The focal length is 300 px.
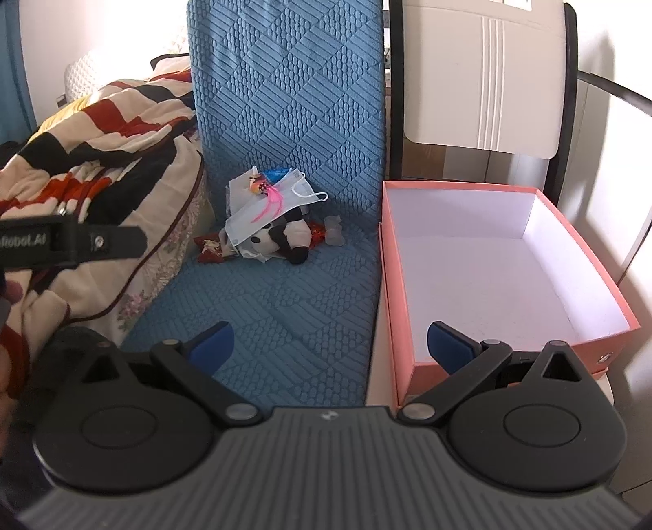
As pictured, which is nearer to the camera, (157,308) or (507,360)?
(507,360)

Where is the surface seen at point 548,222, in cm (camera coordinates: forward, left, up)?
(43.0, -37.9, 4.7)

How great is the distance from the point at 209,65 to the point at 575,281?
2.353 ft

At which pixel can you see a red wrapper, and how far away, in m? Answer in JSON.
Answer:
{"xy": [208, 246], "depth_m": 0.526}

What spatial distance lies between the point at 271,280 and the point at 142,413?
1.453 feet

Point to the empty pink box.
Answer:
[397, 293]

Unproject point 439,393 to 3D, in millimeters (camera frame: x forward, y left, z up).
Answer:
(60, -24, -32)

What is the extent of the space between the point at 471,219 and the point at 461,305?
0.598ft

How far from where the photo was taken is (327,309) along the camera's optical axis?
0.433 meters

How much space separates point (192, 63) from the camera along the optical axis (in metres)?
0.440

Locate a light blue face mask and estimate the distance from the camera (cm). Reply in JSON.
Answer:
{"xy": [249, 221], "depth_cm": 50.6}

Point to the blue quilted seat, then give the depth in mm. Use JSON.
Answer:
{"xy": [285, 310], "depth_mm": 434}

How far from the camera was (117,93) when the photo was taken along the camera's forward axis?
0.599 metres

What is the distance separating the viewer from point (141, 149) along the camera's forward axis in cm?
50.0

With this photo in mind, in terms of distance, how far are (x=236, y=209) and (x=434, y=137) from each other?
37.6 centimetres

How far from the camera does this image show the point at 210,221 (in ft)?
2.011

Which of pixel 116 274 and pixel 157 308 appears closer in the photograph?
pixel 116 274

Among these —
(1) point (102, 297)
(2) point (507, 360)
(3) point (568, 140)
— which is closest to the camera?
(2) point (507, 360)

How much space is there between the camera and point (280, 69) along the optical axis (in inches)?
17.21

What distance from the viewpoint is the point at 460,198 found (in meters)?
0.492

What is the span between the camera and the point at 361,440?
1.85 inches
